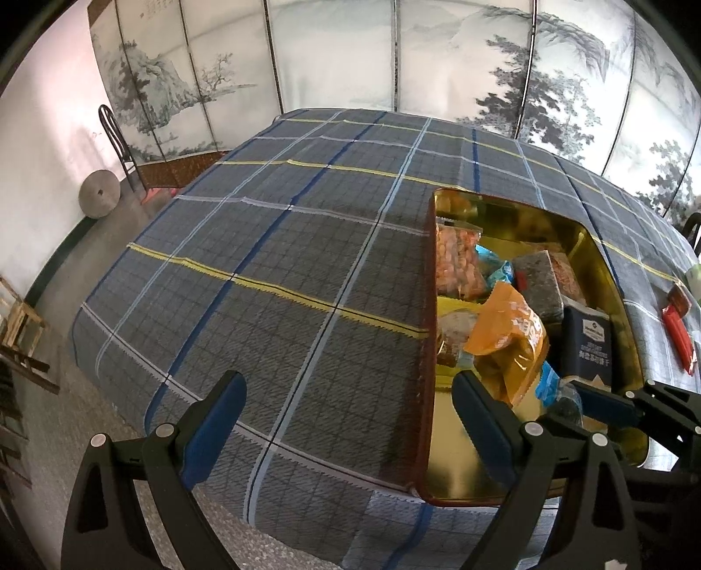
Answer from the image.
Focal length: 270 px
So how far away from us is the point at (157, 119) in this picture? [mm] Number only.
1081
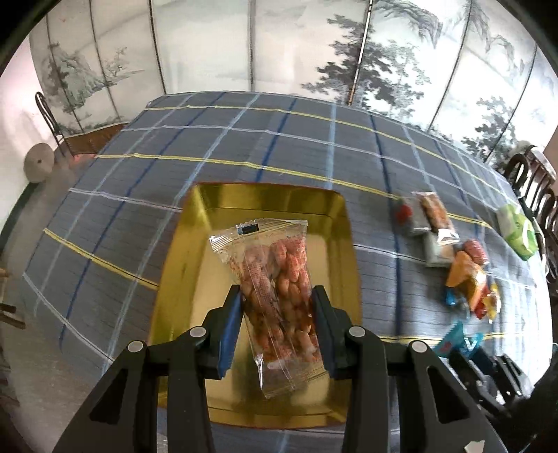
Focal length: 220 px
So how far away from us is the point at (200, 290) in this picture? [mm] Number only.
220
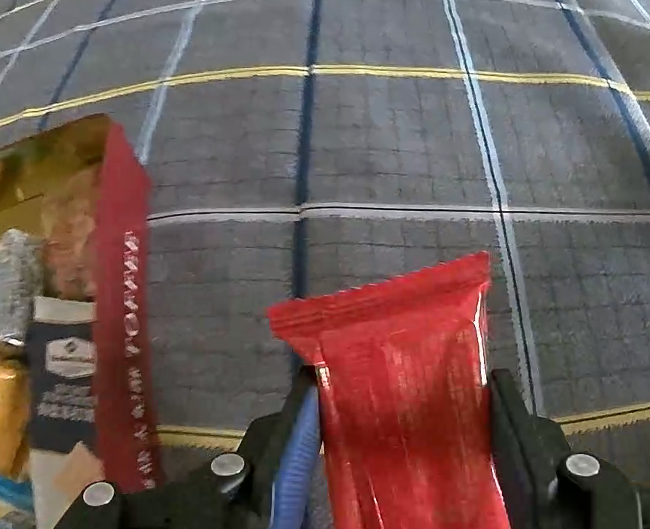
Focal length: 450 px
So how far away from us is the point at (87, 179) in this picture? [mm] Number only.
228
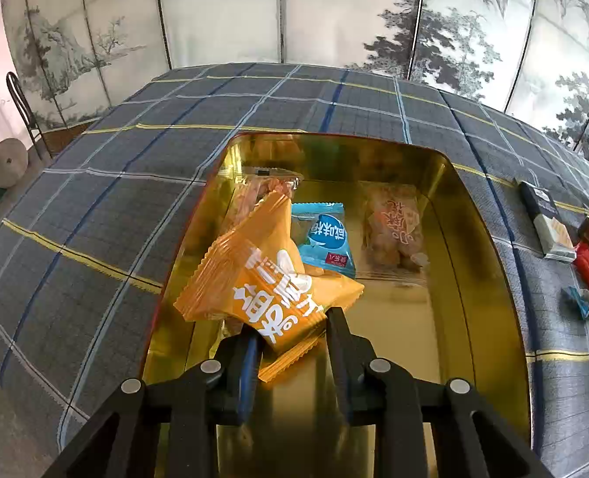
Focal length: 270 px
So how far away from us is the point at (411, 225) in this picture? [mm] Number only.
178
